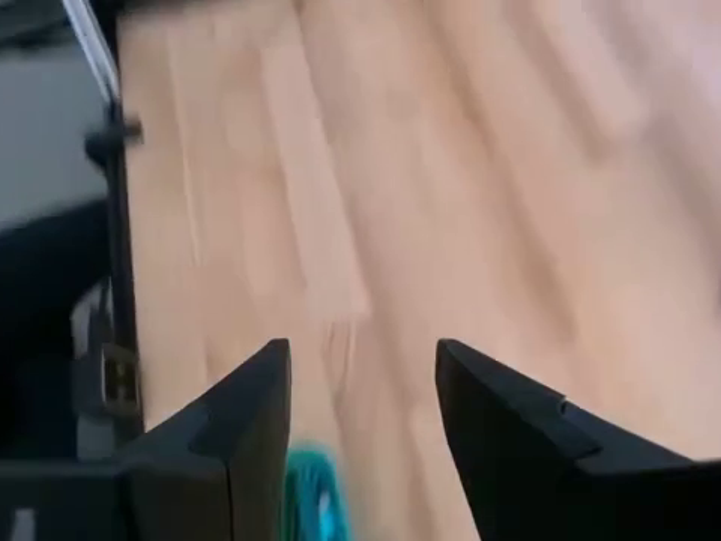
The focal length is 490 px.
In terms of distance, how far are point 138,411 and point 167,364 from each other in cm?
4.2

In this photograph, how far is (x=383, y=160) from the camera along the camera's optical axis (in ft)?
1.460

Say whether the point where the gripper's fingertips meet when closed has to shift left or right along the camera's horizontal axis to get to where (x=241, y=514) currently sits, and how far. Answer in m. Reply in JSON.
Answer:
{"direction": "left", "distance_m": 0.018}

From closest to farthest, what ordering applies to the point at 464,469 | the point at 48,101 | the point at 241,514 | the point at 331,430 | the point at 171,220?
the point at 241,514, the point at 464,469, the point at 331,430, the point at 171,220, the point at 48,101

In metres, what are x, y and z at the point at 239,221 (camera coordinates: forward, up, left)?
(0.435, 0.044, 0.110)

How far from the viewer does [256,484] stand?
0.229 feet

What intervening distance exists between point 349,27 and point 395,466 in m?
0.427

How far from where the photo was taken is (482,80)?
0.467 meters

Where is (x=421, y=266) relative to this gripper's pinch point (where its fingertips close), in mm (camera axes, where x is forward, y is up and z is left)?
(294, 22, -46)

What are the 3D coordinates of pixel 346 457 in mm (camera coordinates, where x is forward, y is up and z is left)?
(354, -136, 11)

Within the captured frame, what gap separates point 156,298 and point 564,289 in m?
0.336

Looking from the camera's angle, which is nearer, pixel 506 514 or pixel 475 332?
pixel 506 514

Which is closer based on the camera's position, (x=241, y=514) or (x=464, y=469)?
(x=241, y=514)

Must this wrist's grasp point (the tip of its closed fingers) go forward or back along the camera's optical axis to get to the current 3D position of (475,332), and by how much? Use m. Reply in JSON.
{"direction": "forward", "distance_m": 0.271}

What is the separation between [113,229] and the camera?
1.457 feet

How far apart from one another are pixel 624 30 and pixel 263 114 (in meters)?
0.351

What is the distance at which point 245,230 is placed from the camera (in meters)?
0.431

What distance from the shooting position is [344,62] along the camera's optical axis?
0.492 meters

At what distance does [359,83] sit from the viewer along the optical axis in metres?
0.480

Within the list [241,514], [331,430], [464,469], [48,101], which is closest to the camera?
[241,514]

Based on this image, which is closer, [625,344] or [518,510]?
[518,510]

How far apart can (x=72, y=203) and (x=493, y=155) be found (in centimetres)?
41.6

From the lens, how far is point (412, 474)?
0.347 m

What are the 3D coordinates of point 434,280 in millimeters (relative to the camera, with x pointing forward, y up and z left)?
(398, -8, -59)

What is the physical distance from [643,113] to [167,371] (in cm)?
46.3

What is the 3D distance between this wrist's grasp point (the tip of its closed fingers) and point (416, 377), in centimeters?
27.2

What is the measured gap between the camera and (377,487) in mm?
345
